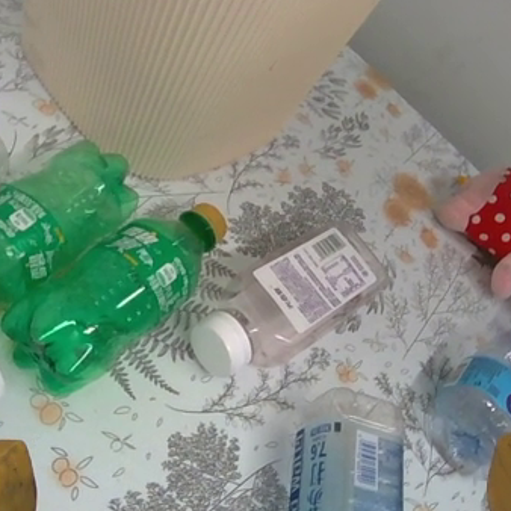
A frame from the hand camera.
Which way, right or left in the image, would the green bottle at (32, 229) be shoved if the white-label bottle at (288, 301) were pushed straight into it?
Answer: Left.
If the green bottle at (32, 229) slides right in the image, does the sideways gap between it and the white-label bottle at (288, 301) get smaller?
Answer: Yes.
